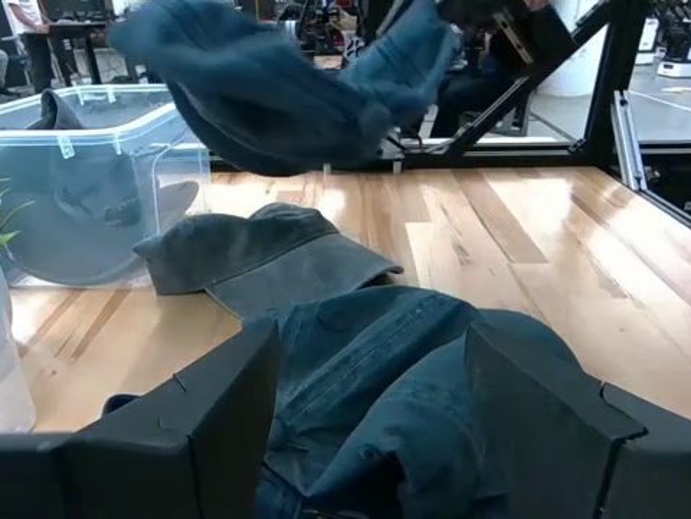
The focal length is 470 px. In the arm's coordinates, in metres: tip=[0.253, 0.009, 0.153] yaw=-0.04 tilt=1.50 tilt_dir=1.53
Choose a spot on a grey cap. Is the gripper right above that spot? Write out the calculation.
Grey cap: at (264, 260)
Spot straight below the gripper: below the picture
Gap right in the picture ≈ -0.079 m
Gap up in the picture ≈ 0.273 m
Picture right, in the arm's axes = (cos(yaw), sin(yaw)) = (cos(-0.04), sin(-0.04)) = (0.999, -0.040)
Picture up, in the arm's axes = (-sin(yaw), cos(yaw)) = (0.040, 0.999)
Move = gap right × picture right + gap up × picture up = -0.079 × (0.999, -0.040) + 0.273 × (0.040, 0.999) = (-0.068, 0.276) m
Target = tip + move = (0.253, 0.009) + (-0.068, 0.276) = (0.185, 0.285) m
Distance to move = √((-0.068)² + 0.276²) = 0.284 m
Lined up (within 0.02 m)? 0.284 ≥ 0.02, so no
